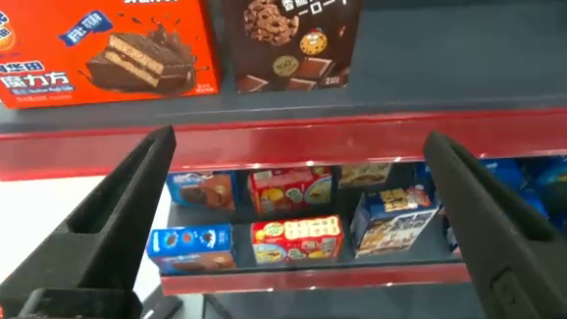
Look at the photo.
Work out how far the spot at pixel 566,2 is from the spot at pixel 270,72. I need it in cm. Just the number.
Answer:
27.3
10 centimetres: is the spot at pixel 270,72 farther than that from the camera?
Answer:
yes
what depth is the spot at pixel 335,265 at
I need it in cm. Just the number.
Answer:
46.0
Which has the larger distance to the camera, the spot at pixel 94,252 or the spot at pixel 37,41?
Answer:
spot at pixel 37,41
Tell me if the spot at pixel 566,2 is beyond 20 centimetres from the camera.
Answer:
yes
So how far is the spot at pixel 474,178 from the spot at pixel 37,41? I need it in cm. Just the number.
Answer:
21.9
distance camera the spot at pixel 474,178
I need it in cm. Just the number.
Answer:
9.9
